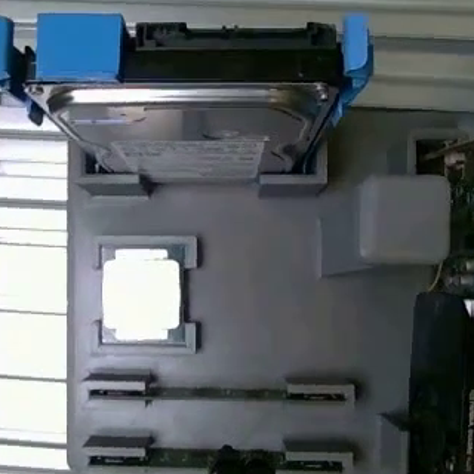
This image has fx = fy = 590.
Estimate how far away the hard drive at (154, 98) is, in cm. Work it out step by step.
Actual size ≈ 11.1 cm
Endpoints: (17, 97), (349, 100)
Apparent size = √((349 − 17)² + (100 − 97)²) = 332 px
Distance = focal length × actual size / apparent size = 590 × 11.1 / 332 = 19.7 cm
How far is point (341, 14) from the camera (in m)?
0.33
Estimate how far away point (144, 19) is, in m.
0.33
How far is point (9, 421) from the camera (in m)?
0.35
